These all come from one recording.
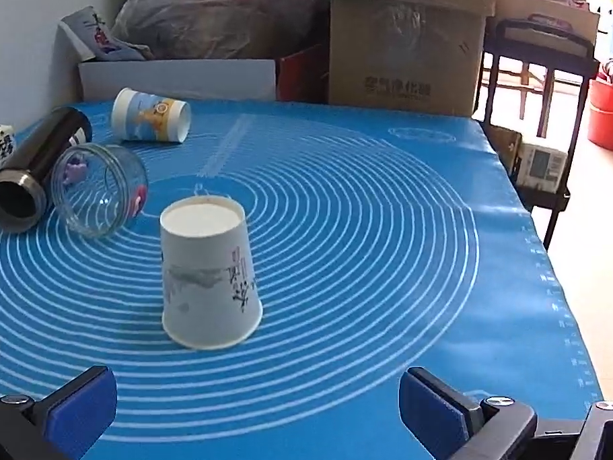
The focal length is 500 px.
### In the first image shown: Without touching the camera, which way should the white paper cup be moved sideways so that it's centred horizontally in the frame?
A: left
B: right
B

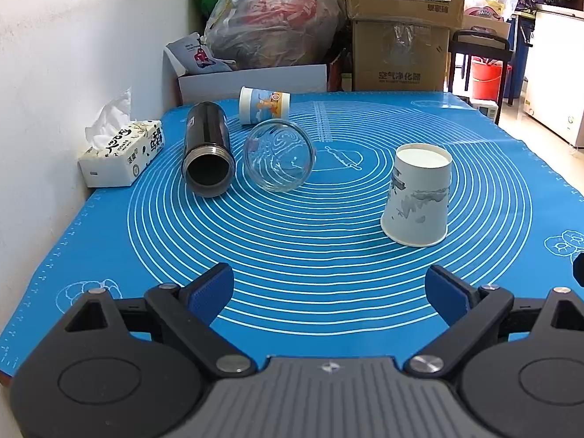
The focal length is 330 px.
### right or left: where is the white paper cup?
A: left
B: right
B

